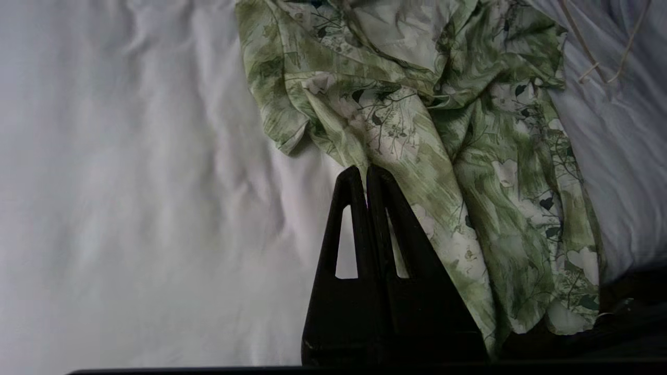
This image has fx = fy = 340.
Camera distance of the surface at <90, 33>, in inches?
15.4 in.
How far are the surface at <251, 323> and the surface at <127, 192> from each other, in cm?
17.2 cm.
